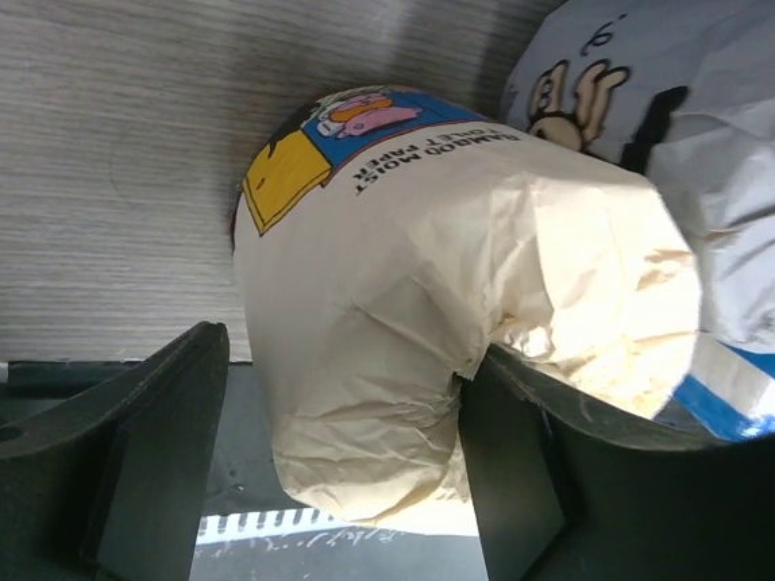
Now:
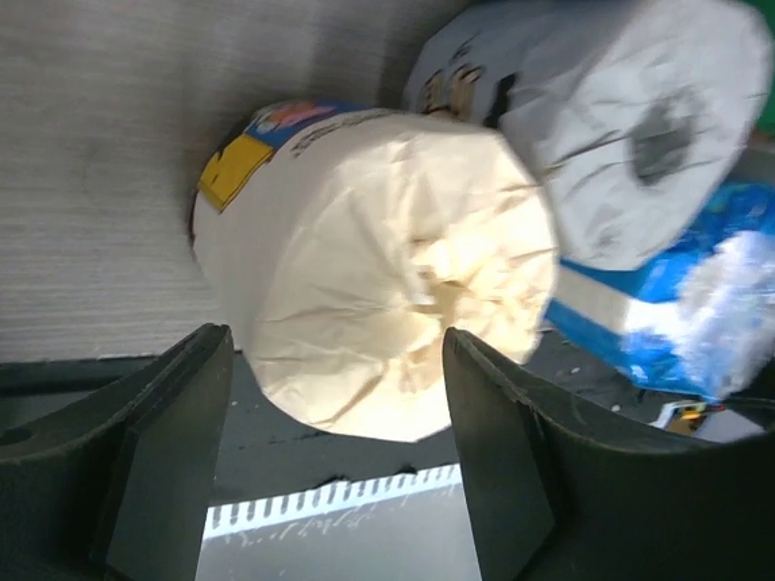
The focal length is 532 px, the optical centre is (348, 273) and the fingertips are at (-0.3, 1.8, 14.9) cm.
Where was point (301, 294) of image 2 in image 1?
[345, 386]
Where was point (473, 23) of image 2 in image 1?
out of view
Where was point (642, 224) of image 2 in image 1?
out of view
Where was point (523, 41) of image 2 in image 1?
[697, 35]
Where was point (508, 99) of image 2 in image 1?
[667, 124]
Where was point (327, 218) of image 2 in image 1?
[392, 292]
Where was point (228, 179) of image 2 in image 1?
[275, 191]
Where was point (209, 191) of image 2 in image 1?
[253, 199]
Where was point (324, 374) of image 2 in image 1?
[365, 482]
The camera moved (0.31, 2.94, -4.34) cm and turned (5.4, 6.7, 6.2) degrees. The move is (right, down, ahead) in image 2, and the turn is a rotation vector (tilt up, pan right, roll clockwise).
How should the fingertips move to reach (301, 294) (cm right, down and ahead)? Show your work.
In image 1: (345, 386)
Lens distortion: small
With the camera's turn undone = (345, 386) rotated by (-5.4, -6.7, -6.2) degrees = (297, 444)
Disparity in y = 444 - 294 = 150 px
Pixels from centre = 444 - 273 = 171 px
Depth = (focal length * move down - pixels from centre * move ahead) / disparity = (532 * 2.94 - 171 * (-4.34)) / 150 = (1564.08 - (-742.14)) / 150 = 2306.22 / 150 = 15.4 cm
Right of the camera = (x - centre x) * depth / focal length = (301 - 348) * 15.4 / 532 = -1.4 cm
Down from the camera = (y - centre y) * depth / focal length = (294 - 273) * 15.4 / 532 = 0.6 cm
Offset = (right, down, depth) - fingertips = (-1.4, 0.6, 15.4) - (-0.3, 1.8, 14.9) = (-1.1, -1.2, 0.5) cm
Between the fingers? maybe
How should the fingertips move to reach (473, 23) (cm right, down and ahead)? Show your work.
In image 1: out of view, so can't triangulate
Estimated depth ≈ 23.8 cm
Right of the camera = (x - centre x) * depth / focal length = (473 - 348) * 23.8 / 532 = 5.6 cm
Down from the camera = (y - centre y) * depth / focal length = (23 - 273) * 23.8 / 532 = -11.2 cm
Offset = (right, down, depth) - fingertips = (5.6, -11.2, 23.8) - (-0.3, 1.8, 14.9) = (5.9, -13.0, 8.9) cm
Between the fingers? no
